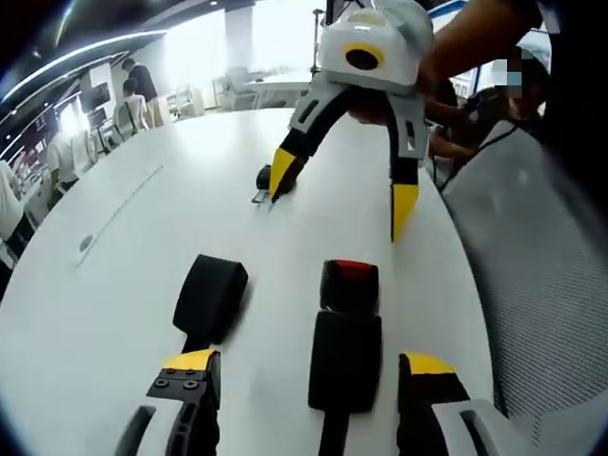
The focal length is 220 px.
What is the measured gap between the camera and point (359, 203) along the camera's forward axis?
0.952 ft

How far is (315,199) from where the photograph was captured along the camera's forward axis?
0.296 meters

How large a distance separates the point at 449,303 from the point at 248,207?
10.45 inches

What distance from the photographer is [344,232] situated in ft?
0.824

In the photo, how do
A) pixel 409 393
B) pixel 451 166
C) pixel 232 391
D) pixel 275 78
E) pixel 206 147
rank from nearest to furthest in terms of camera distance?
pixel 409 393, pixel 232 391, pixel 206 147, pixel 451 166, pixel 275 78

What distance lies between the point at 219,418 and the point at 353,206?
276 millimetres

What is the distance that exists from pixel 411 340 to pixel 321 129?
8.10 inches

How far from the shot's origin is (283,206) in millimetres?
285

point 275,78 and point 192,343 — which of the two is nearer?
point 192,343

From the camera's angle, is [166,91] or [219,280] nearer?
[219,280]

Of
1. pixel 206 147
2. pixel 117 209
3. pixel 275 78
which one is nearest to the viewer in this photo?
pixel 117 209

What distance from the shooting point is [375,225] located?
0.260m

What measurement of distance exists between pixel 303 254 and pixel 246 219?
0.298ft

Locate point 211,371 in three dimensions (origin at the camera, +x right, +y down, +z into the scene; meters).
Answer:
(-0.042, 0.064, 0.078)

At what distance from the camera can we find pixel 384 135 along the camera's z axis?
19.72 inches

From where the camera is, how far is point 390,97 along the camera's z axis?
154 millimetres

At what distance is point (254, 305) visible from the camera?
185 mm

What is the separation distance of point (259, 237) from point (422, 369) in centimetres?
20.6

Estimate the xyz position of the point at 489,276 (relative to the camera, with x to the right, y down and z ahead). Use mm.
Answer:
(223, 52, 191)

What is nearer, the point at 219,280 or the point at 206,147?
the point at 219,280

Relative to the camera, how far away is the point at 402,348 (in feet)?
0.503

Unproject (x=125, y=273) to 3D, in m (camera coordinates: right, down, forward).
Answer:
(-0.224, 0.050, 0.205)

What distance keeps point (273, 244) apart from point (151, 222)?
19.7cm
